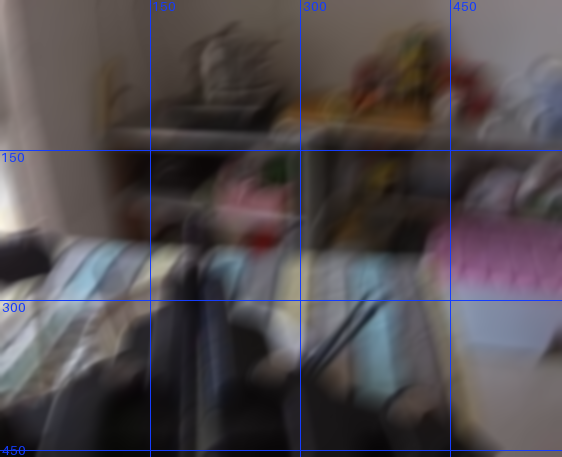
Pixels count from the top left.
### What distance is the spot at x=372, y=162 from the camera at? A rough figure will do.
1.5 meters

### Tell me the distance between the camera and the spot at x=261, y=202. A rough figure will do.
1.3 meters

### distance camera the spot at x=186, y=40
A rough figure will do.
1.6 meters

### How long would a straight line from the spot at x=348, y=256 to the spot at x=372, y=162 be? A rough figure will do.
0.3 meters

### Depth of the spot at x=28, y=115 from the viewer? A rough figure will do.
1.1 meters

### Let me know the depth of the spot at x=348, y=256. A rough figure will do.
1.6 meters

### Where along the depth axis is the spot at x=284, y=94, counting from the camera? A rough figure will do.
1.6 meters

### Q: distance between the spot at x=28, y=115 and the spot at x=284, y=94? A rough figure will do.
0.9 meters

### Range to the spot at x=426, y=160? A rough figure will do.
1.4 meters

